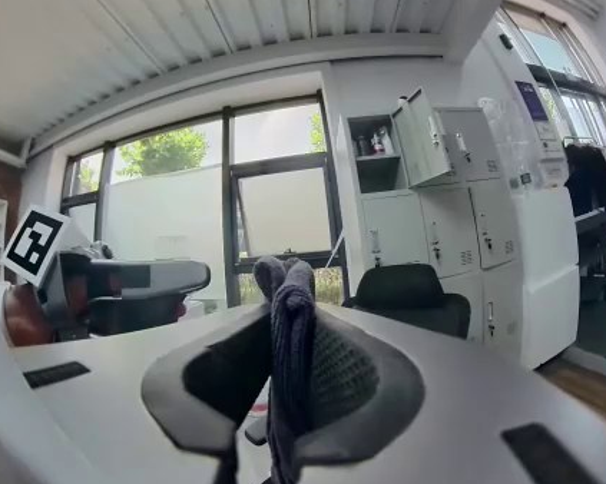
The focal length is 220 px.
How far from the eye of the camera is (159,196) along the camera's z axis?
1.938m

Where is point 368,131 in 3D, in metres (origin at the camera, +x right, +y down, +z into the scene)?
(0.401, -0.640, 1.151)

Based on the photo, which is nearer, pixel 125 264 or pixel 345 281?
pixel 125 264

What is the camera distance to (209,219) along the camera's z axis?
1.883m

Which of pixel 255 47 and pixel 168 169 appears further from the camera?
pixel 168 169

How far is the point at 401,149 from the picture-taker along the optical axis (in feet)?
3.348

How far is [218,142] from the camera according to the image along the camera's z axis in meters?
1.905

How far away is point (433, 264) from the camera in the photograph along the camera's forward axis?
39.33 inches

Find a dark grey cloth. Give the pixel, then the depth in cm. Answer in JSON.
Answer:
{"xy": [285, 373], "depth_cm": 9.5}

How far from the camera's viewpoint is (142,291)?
159 millimetres

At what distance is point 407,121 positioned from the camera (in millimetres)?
933

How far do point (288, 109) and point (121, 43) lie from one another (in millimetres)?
1718

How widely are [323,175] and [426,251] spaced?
1.157 m

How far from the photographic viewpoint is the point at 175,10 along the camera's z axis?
0.898m

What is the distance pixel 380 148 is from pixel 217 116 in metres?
1.704

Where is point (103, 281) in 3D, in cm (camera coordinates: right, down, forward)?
(-17.0, 4.3, 15.0)

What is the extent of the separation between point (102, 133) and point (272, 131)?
7.019ft

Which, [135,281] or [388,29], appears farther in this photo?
[388,29]
